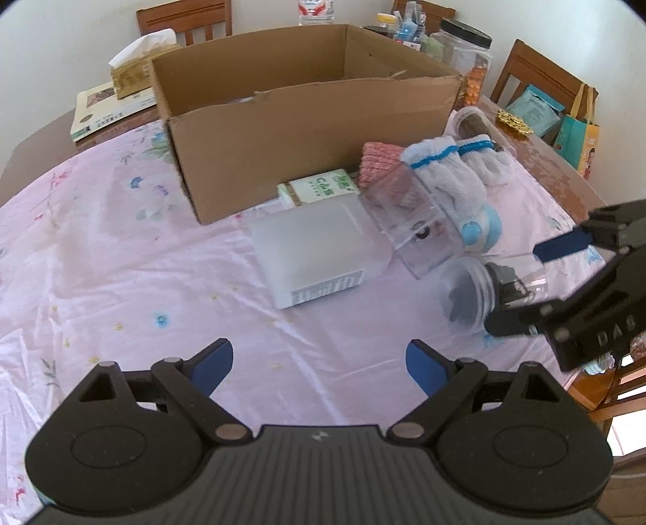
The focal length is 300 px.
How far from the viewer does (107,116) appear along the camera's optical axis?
0.338m

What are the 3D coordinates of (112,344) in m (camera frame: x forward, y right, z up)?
(0.180, -0.153, -0.054)

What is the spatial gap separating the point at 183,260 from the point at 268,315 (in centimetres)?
8.6

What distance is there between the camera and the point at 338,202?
0.210 meters

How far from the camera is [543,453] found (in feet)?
0.137

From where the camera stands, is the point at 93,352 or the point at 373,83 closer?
the point at 93,352

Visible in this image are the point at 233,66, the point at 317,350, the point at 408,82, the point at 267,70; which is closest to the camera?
the point at 317,350

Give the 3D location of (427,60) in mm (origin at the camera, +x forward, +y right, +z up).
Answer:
(268, 125, 244)

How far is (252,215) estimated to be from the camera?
25.3 centimetres

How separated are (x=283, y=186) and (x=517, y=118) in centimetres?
49.6

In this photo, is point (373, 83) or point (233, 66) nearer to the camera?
point (373, 83)

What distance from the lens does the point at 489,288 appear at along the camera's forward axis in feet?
0.556

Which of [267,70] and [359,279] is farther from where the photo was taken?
[267,70]

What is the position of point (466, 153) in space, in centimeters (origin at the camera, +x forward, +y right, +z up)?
(27.4, 15.7, 12.6)

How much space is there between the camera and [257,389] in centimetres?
17.7

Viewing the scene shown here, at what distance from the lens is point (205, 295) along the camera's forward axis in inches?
8.26

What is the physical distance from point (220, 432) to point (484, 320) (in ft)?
0.555

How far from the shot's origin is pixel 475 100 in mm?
428

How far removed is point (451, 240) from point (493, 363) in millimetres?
107

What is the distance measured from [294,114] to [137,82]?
38.1cm

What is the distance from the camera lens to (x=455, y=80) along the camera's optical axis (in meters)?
0.241

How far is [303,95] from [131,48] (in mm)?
403

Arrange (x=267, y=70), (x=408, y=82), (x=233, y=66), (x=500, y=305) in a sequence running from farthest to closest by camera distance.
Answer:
(x=267, y=70)
(x=233, y=66)
(x=408, y=82)
(x=500, y=305)
